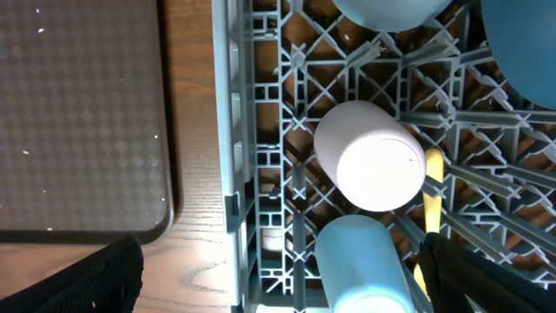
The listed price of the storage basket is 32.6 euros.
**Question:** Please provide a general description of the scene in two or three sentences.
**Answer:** A grey lattice-patterned rack or basket rests on a wooden surface and contains several cup-like items in blue, pale teal and pinkish white, along with a yellow object. A dark brown tray-like item lies to the left. Black gripper fingers are visible at the lower left and right edges of the photo.

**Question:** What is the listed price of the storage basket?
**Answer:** 32.6 euros

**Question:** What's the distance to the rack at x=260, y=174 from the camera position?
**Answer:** 11.9 inches.

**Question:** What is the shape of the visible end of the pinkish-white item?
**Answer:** The visible end is round.

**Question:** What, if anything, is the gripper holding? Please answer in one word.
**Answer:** Nothing

